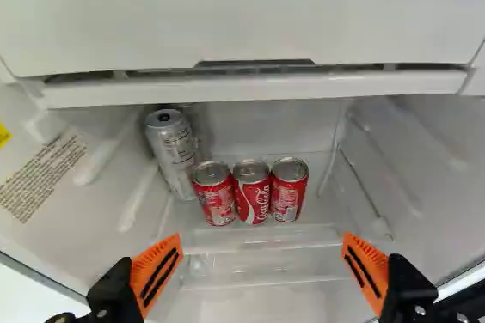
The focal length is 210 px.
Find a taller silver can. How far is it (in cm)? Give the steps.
Location: (172, 152)
Edge pixels: (158, 162), (197, 145)
Size in the image = √((197 - 158)² + (162 - 145)²) = 43 px
Physical size ≈ 6.5 cm
Distance from the camera = focal length × physical size / size in the image = 210 × 6.5 / 43 = 31.7 cm
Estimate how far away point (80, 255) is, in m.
0.202
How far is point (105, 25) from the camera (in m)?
0.120
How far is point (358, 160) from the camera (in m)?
0.426
